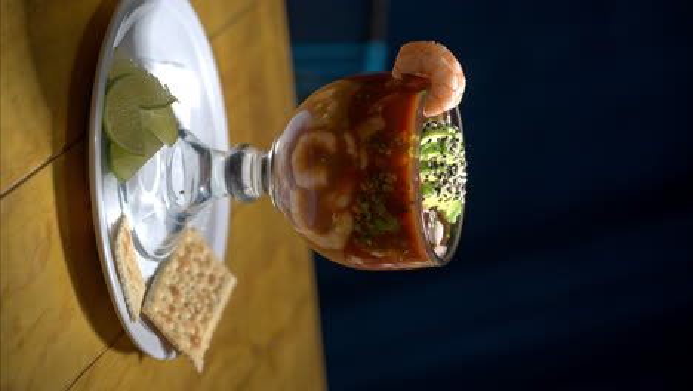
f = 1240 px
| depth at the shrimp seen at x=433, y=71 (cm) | 61.4 |
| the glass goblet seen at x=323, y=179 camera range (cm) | 60.6 |
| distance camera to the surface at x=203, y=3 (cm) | 73.8 |
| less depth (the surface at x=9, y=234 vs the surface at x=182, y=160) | surface at x=9, y=234 |
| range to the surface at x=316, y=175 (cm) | 60.9 |
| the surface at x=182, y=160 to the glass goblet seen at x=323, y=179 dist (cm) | 9.2 |
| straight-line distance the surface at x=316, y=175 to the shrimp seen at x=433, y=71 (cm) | 7.7 |
